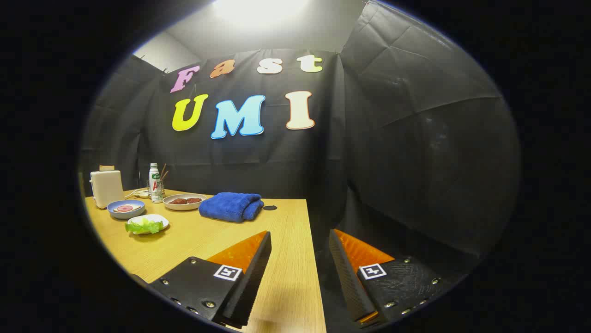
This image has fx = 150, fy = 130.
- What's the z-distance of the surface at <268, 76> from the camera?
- About 59.3 cm.
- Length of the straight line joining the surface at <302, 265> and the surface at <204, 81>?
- Roughly 113.8 cm in a straight line.
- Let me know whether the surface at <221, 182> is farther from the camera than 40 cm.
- Yes.
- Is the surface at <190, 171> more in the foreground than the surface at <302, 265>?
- No.
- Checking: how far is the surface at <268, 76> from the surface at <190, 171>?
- roughly 71.0 cm
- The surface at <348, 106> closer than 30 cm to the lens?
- No.
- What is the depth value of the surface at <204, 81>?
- Its depth is about 63.5 cm.
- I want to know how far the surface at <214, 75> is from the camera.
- 62.8 cm or so.
